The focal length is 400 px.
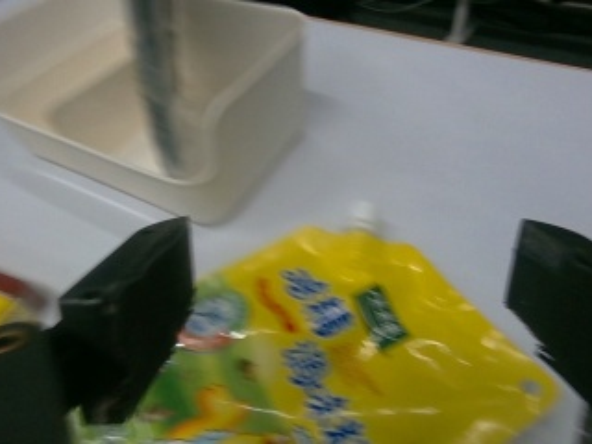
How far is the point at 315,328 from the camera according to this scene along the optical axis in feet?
0.664

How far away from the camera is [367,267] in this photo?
0.739 ft

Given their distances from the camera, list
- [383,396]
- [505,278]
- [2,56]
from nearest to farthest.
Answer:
[383,396] → [505,278] → [2,56]

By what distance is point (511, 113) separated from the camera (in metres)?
0.326

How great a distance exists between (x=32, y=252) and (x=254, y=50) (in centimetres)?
21.4

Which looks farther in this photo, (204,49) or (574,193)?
(204,49)

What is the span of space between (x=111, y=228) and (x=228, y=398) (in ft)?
0.532

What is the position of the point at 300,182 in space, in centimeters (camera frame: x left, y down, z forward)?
(-0.4, -2.9, 29.8)

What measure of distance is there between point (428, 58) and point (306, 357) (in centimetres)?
32.7

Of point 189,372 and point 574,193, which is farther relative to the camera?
point 574,193

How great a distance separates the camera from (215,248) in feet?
0.874

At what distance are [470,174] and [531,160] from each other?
4.9cm

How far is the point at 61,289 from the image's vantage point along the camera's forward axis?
25.8 centimetres

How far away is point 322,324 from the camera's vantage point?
0.204m

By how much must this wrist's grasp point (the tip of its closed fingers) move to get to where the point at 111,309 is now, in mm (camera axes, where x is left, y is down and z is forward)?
(42, 8, -48)

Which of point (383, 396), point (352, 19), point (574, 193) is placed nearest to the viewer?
point (383, 396)

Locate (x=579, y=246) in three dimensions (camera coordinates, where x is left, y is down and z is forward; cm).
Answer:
(-5.3, 0.5, 7.2)

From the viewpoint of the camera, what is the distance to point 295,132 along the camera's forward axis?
0.319 meters

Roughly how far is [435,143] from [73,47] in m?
0.325

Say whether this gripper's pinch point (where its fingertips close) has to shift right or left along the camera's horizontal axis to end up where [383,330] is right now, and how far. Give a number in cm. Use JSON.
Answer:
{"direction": "right", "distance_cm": 3.1}

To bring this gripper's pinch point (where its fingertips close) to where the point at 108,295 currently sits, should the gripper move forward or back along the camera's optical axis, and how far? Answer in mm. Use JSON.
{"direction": "back", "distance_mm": 47}

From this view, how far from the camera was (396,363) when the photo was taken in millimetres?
190

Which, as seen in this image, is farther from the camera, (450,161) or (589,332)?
(450,161)

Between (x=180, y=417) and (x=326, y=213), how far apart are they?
153 millimetres

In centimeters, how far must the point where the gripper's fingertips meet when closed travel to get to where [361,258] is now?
12.0

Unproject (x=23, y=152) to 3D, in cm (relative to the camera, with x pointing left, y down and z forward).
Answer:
(23.6, -6.0, 35.4)

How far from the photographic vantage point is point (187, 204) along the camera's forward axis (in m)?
0.257
